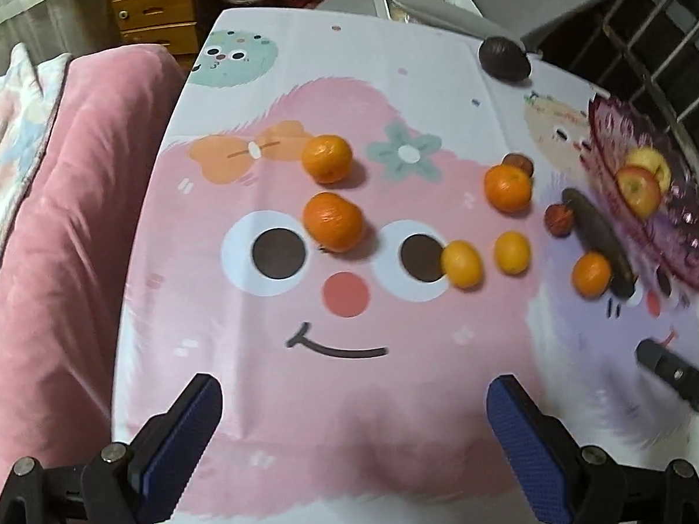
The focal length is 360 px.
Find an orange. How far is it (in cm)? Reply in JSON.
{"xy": [334, 222], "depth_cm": 23.7}
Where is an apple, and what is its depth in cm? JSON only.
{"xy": [638, 185], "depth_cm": 30.2}
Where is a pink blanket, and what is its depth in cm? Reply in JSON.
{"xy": [52, 354], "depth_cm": 33.6}
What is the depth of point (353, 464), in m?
0.22
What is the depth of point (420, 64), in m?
0.37
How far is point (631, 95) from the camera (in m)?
0.52
